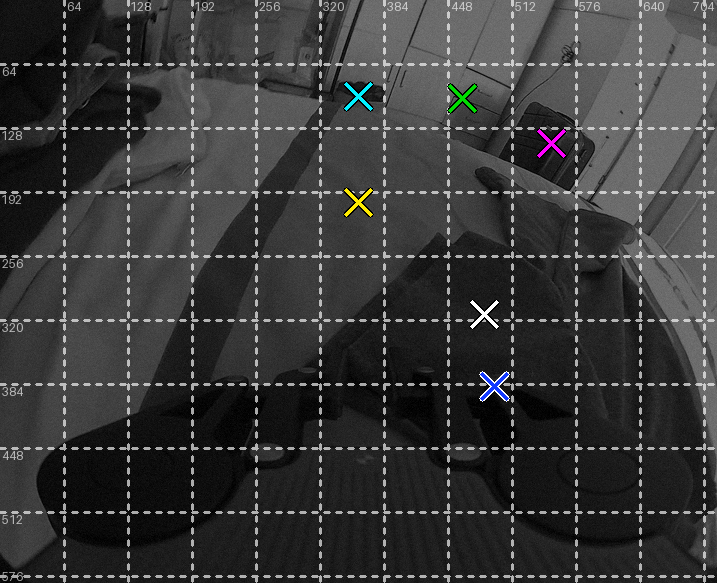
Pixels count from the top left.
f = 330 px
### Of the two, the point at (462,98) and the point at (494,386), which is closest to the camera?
the point at (494,386)

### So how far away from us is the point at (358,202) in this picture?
278 mm

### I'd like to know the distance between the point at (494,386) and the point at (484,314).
112 mm

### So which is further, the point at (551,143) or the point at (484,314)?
the point at (551,143)

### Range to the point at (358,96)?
1253 mm

